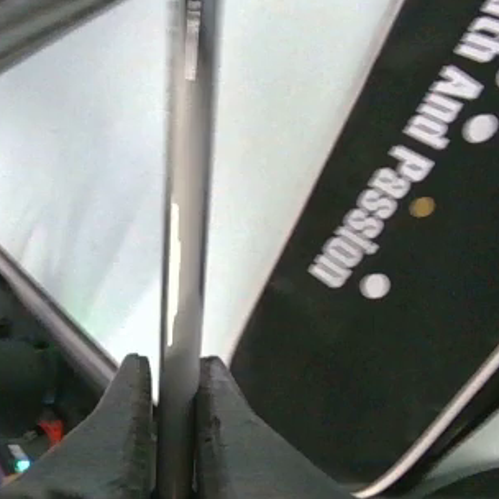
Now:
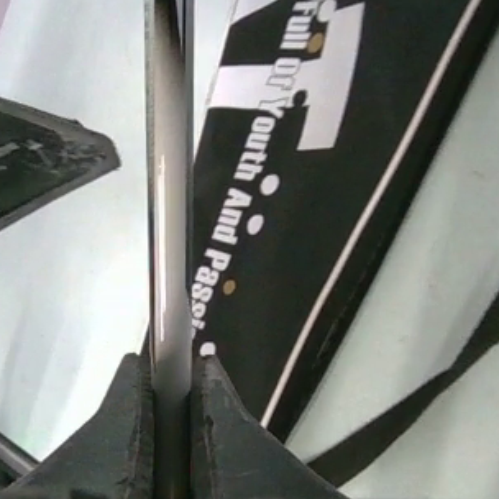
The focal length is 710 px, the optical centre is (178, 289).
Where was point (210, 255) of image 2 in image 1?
[400, 155]
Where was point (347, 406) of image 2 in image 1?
out of view
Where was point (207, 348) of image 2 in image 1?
[375, 281]
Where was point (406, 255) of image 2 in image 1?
out of view
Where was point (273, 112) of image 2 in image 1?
out of view
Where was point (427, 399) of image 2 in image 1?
out of view
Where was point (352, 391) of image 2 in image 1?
out of view
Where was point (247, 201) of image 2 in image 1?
[470, 88]
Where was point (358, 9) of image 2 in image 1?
out of view
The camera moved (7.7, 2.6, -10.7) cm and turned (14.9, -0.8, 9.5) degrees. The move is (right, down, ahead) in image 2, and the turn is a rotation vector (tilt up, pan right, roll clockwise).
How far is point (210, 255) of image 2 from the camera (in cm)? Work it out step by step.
Same point in image 1: (400, 155)
Lens distortion: small
Without the rotation = (400, 155) rotated by (-14.9, 0.8, -9.5) degrees = (396, 305)
Parallax in x = 396 - 210 = 186 px
Pixels from centre = 396 - 178 = 218 px
Depth = (focal length * move right - pixels from centre * move ahead) / parallax = (710 * 7.7 - 218 * (-10.7)) / 186 = (5467 - (-2332.6)) / 186 = 7799.6 / 186 = 41.9 cm
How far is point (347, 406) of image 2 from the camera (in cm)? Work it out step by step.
Same point in image 1: out of view, so can't triangulate
Estimated depth ~ 34.7 cm
